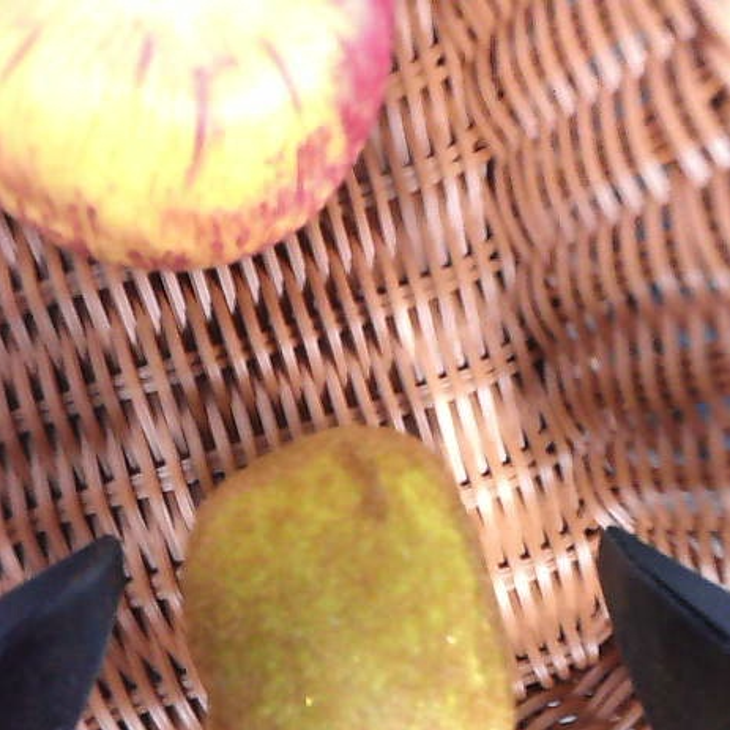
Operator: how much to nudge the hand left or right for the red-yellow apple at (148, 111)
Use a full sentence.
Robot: The lateral move that lines the hand up with the red-yellow apple at (148, 111) is 0.027 metres to the left.
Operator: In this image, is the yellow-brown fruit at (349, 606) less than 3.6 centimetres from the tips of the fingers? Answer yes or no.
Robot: yes
